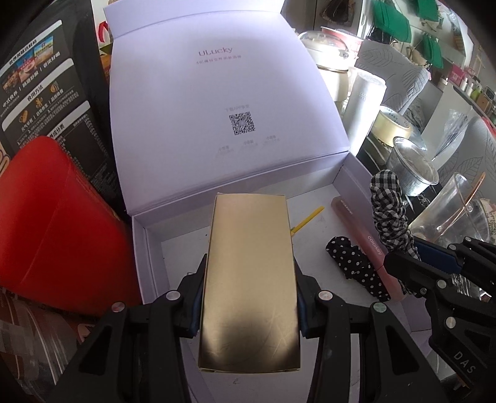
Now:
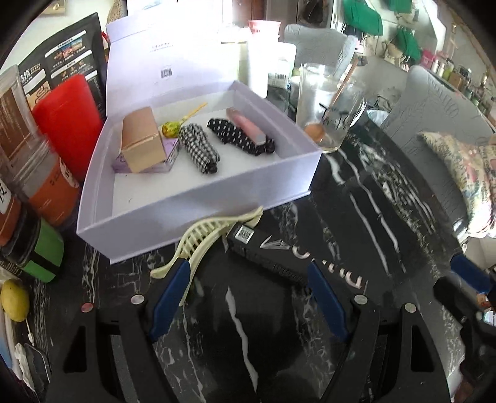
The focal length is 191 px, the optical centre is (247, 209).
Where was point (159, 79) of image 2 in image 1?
[231, 137]
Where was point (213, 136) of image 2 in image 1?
[330, 263]
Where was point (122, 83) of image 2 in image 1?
[148, 136]
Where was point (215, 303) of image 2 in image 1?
out of view
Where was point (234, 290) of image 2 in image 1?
out of view
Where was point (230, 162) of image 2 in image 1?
hidden
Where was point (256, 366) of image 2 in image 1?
out of view
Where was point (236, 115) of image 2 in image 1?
[361, 230]
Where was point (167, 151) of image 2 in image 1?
hidden
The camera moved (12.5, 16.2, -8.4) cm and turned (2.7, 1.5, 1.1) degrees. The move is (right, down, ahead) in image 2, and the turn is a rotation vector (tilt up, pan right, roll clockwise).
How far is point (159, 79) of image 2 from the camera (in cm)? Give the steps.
Match in image 1: (231, 137)
Lens distortion: too large to triangulate
Estimated depth: about 23.3 cm
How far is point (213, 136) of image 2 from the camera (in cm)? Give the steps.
Match in image 1: (330, 263)
Lens distortion: too large to triangulate
Estimated depth: about 25.2 cm
